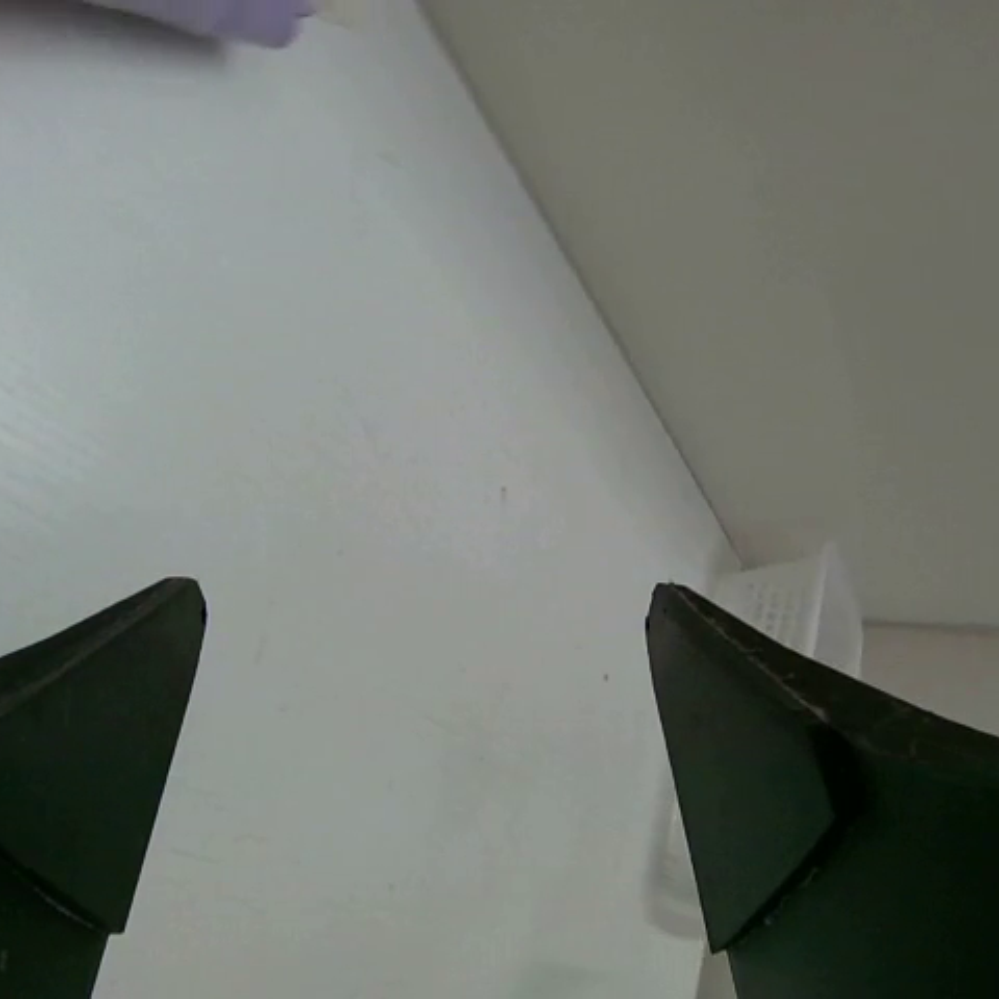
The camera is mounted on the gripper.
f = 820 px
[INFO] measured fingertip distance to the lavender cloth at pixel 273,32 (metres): 0.239
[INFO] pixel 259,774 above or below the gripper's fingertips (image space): below
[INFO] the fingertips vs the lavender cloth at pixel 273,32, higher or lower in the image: lower
